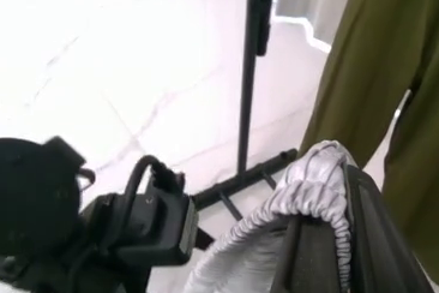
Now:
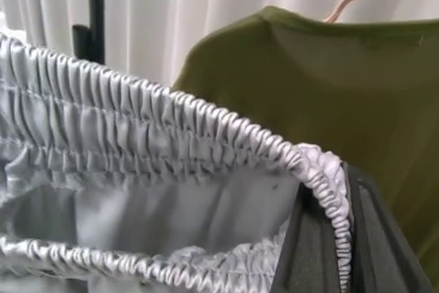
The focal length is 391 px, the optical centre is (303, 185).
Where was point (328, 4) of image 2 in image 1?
out of view
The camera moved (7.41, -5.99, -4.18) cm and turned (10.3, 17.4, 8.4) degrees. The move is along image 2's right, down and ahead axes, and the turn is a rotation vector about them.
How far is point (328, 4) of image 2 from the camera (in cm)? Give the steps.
Same point in image 1: out of view, so can't triangulate
Depth by eye ≈ 101.6 cm
